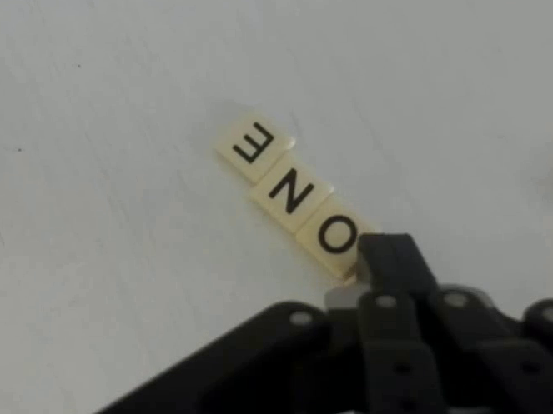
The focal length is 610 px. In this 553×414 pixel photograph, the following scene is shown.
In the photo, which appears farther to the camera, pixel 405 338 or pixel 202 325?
pixel 202 325

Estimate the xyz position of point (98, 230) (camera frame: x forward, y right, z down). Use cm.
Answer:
(19.3, -5.6, 0.7)

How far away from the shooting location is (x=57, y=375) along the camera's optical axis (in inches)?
7.38

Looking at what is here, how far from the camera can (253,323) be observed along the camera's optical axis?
4.70 inches

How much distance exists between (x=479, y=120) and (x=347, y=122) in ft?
0.131

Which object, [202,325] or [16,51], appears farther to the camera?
[16,51]

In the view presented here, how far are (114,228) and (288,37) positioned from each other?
8.2 centimetres

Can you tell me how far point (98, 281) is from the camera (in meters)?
0.191

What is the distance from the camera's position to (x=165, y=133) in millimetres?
196

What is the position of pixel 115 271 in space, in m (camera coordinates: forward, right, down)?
(0.190, -0.050, 0.020)

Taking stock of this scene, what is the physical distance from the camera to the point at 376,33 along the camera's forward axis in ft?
0.636

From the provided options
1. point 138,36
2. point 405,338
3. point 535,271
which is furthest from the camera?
point 138,36

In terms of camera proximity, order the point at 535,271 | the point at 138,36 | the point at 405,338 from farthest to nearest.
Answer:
the point at 138,36 > the point at 535,271 > the point at 405,338

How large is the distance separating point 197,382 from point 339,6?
0.138 metres

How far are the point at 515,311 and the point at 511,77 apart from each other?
0.233 ft

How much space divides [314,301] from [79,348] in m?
0.073

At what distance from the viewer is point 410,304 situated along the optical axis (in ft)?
0.418

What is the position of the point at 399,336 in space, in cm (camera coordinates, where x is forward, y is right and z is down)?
(11.2, 2.3, 2.4)

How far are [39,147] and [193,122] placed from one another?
0.051m

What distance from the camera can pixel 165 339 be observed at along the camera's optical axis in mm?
186

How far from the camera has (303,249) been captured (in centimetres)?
18.6

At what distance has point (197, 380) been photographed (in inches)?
4.02
